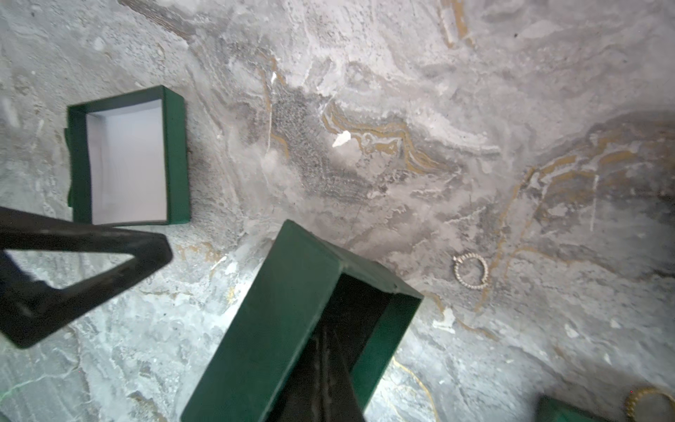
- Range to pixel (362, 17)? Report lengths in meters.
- around 0.15 meters
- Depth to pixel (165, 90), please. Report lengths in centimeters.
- around 16 centimeters
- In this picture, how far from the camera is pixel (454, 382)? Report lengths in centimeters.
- around 14 centimeters
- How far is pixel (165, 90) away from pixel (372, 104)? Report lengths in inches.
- around 5 inches
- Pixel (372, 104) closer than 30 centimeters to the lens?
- yes
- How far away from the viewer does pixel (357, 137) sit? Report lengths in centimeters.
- around 15 centimeters
